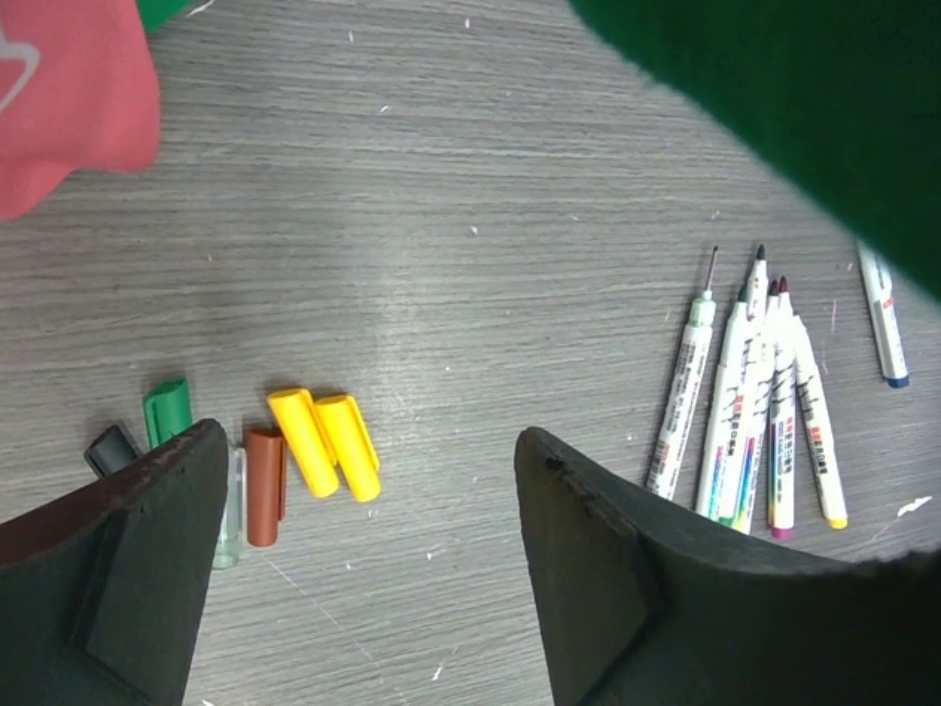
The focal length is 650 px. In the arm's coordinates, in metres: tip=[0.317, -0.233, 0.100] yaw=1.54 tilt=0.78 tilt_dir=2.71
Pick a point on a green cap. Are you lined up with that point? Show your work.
Green cap: pixel (167, 402)
Where the gripper would land if lowered straight down: (286, 376)
Error right in the image ≈ -0.041 m
Error up in the image ≈ -0.004 m
Image right, in the arm's axes = (cos(yaw), sin(yaw)) = (cos(1.54), sin(1.54)) = (0.031, 1.000)
Image up, in the arm's axes = (-sin(yaw), cos(yaw)) = (-1.000, 0.031)
Move = error right × image right + error up × image up = -0.041 × (0.031, 1.000) + (-0.004) × (-1.000, 0.031) = (0.003, -0.041) m
New position = tip + move = (0.317, -0.233) + (0.003, -0.041) = (0.320, -0.274) m
Distance to move = √(0.003² + (-0.041)²) = 0.041 m
Lined up (within 0.02 m)? 0.041 ≥ 0.02, so no
